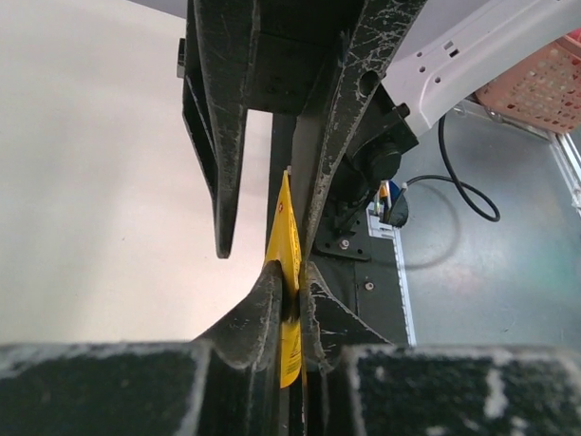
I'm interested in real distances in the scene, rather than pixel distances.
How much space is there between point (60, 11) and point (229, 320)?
0.587 m

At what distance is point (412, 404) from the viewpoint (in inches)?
1.21

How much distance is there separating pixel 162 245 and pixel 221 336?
0.337 metres

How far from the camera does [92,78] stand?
1.575ft

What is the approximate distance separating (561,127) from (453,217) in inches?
16.38

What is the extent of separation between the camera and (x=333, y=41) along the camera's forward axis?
0.536 ft

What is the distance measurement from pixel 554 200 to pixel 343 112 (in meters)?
0.670

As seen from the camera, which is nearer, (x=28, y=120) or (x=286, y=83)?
(x=286, y=83)

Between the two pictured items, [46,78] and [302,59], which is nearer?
[302,59]

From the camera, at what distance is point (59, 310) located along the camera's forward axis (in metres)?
0.337

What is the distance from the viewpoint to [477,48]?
358mm

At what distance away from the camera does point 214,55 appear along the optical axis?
0.451 ft

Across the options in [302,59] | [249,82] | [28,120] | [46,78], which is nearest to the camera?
[249,82]

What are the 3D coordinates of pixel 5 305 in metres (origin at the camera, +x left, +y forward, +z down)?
(0.227, 0.325, 0.070)

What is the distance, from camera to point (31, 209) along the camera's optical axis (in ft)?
1.226

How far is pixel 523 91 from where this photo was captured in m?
0.711

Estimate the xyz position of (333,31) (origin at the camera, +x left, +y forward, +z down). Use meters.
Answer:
(-0.017, 0.161, -0.073)

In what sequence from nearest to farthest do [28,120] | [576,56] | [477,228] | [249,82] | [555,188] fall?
[249,82]
[28,120]
[477,228]
[576,56]
[555,188]

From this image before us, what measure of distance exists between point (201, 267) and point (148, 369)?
37.7 centimetres

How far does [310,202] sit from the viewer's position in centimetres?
16.7

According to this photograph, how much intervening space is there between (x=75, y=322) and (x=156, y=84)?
0.308 m

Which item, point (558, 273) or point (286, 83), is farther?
point (558, 273)

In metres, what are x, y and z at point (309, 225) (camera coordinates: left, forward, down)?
(-0.008, 0.170, 0.003)
